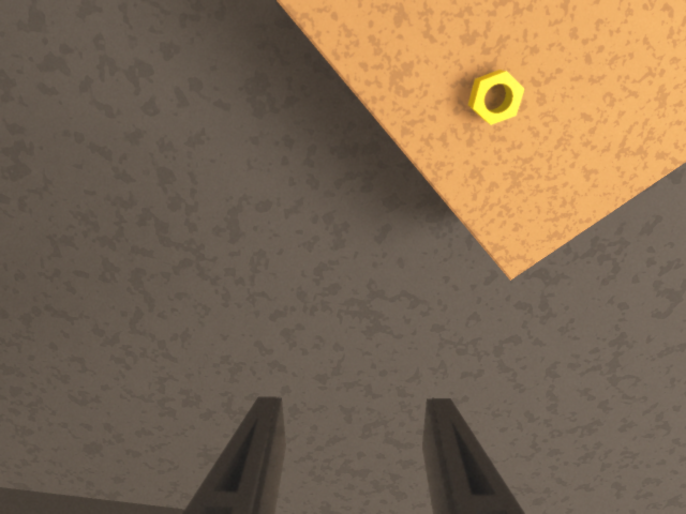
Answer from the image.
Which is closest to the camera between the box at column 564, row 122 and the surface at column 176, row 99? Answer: box at column 564, row 122
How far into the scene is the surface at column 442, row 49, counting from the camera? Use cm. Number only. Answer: 13.1
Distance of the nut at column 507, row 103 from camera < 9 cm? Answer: Nope
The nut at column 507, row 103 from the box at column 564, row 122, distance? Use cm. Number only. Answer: 2.1
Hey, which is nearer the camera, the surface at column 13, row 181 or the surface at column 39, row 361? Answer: surface at column 13, row 181
